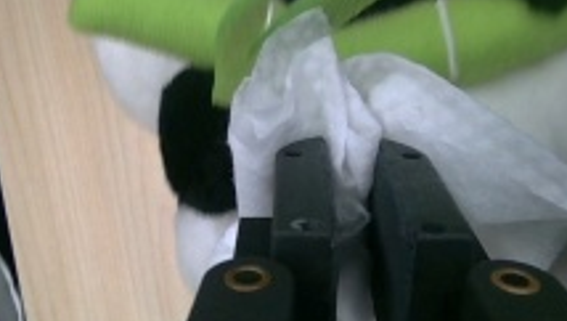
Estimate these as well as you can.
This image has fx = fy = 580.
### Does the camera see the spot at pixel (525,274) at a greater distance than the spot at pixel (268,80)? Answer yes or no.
No

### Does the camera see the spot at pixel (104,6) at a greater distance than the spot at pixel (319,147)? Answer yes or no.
Yes

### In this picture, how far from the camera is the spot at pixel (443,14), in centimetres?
It's roughly 11.7 centimeters from the lens.

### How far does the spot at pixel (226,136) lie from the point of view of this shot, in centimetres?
Maybe 11.0 centimeters.

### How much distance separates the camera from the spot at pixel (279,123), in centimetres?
10.5 centimeters.

